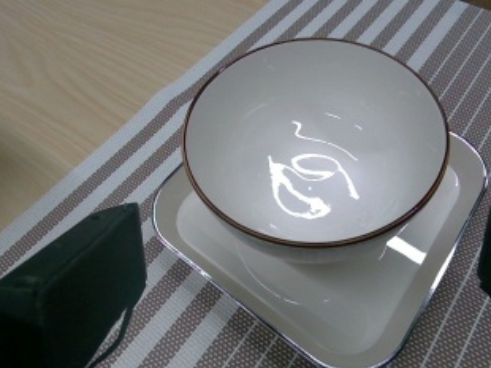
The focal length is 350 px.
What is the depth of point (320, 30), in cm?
28.8
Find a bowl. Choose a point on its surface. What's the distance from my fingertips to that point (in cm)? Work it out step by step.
Where the fingertips would meet: pixel (307, 210), depth ~ 11.2 cm
Bowl: pixel (271, 119), depth ~ 19.2 cm
Forward = object depth - fingertip depth = 19.2 - 11.2 = 8.0 cm
Right of the fingertips ~ -1.3 cm
Down from the fingertips ~ -4.5 cm
Distance = sqrt(forward**2 + right**2 + down**2) = sqrt(8.0**2 + (-1.3)**2 + (-4.5)**2) = 9.3 cm
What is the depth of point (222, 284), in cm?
18.1
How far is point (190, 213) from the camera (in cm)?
20.8
